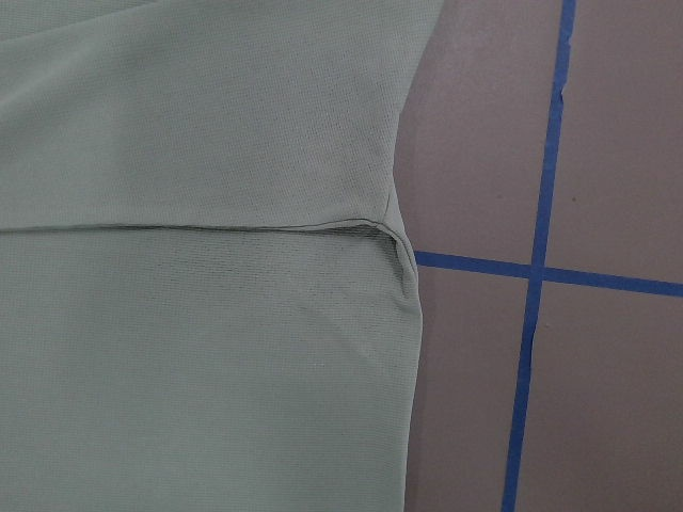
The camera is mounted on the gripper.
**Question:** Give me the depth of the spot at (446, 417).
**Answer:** 35.8 centimeters

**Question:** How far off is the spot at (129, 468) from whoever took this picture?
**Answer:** 34.7 centimeters

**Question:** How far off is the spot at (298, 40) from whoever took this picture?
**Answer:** 35.9 centimeters

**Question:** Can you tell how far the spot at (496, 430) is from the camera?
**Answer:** 35.9 centimeters

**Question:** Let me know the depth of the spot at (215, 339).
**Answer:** 35.0 centimeters

